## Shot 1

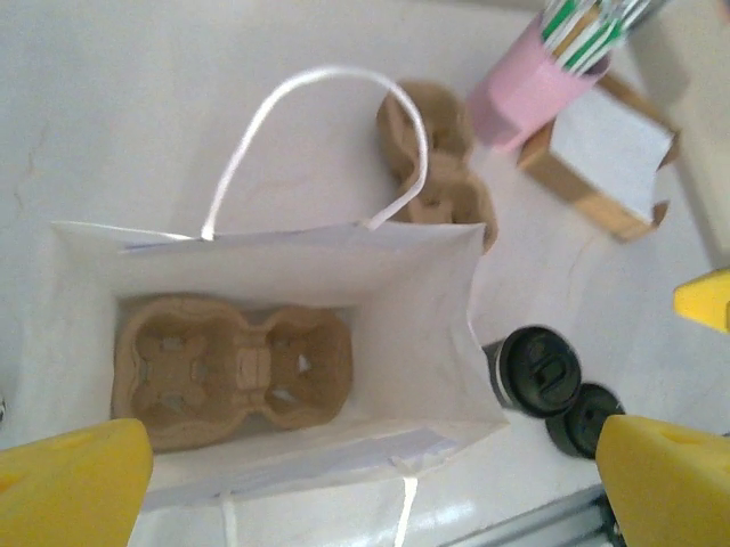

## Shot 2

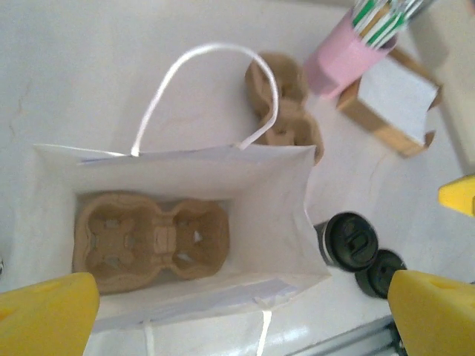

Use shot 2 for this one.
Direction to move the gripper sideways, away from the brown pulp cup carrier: right.
